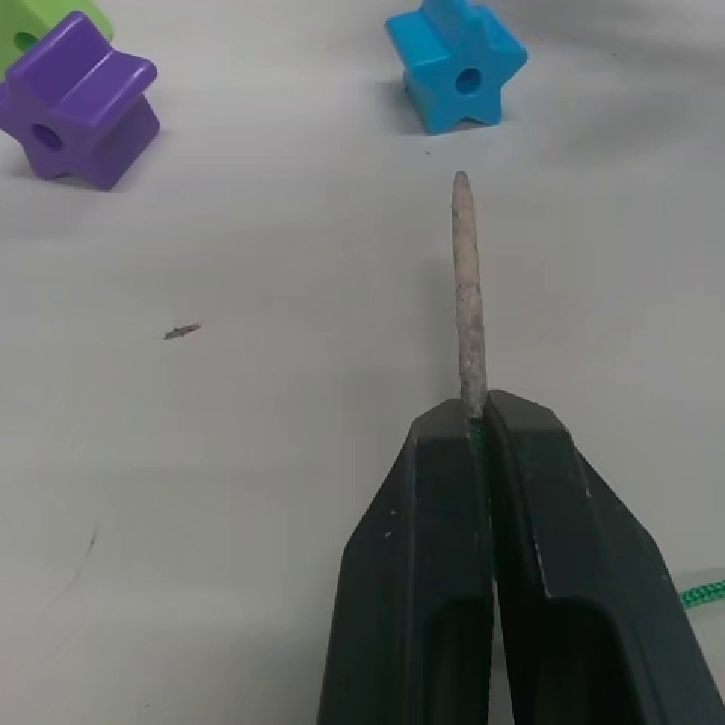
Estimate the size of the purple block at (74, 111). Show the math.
Physical span ~ 3.6 cm
Edge pixels: (30, 163), (123, 55)
Span in pixels = sqrt((123 - 30)**2 + (163 - 55)**2) = 143 px
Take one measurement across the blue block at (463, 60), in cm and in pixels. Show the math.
Physical span ~ 3.1 cm
Edge pixels: (405, 80), (518, 42)
Span in pixels = sqrt((518 - 405)**2 + (80 - 42)**2) = 119 px
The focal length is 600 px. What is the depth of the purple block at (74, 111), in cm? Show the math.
Depth = focal length * physical span / span in pixels = 600 * 3.6 / 143 = 15.1 cm
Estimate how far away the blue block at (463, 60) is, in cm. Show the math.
Depth = focal length * physical span / span in pixels = 600 * 3.1 / 119 = 15.6 cm
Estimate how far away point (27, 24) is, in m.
0.17
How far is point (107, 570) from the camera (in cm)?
9.9
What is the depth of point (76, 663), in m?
0.09
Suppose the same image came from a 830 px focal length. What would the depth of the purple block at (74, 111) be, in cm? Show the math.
Depth = focal length * physical span / span in pixels = 830 * 3.6 / 143 = 20.9 cm
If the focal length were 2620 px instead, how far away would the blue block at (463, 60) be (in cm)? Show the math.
Depth = focal length * physical span / span in pixels = 2620 * 3.1 / 119 = 68.3 cm
